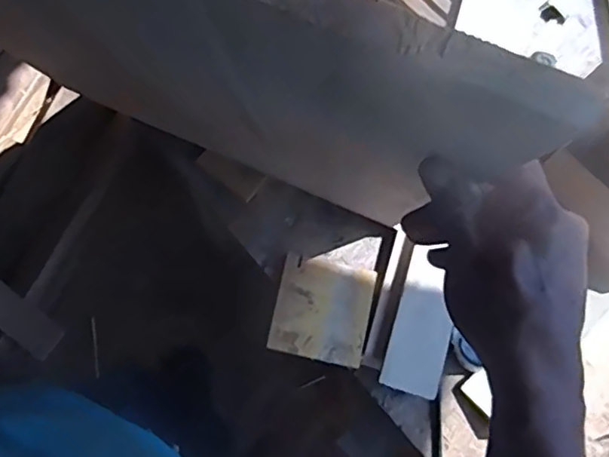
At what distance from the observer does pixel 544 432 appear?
26.5 cm

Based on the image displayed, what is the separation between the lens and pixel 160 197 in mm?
1261

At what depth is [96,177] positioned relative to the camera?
1.270 meters

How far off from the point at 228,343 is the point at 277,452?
281 millimetres

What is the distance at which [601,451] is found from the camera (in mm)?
726

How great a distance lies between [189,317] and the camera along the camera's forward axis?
3.855 feet

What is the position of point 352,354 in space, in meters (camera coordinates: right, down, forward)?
(0.060, 0.158, 0.726)

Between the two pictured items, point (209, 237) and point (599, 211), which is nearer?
point (599, 211)

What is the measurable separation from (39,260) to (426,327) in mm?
885

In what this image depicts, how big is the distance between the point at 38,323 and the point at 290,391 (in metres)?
0.550

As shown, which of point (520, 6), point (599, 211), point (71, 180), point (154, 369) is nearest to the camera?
point (599, 211)

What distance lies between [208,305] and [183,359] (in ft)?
0.393

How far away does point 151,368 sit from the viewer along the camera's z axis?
45.23 inches

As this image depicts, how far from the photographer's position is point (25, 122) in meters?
1.329

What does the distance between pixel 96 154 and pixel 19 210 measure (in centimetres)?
20.1

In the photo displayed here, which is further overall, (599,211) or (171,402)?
(171,402)

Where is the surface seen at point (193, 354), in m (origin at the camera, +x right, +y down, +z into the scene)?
(-0.227, 0.258, 1.174)

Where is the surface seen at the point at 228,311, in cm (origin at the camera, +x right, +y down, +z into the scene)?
(-15.6, 17.1, 118.1)

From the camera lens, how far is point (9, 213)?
1.237 m

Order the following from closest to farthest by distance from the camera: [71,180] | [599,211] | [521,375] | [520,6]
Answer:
1. [521,375]
2. [599,211]
3. [520,6]
4. [71,180]

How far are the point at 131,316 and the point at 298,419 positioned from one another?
0.427 m

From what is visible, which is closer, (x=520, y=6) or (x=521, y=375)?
(x=521, y=375)

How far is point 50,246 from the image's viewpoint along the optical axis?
1237 mm
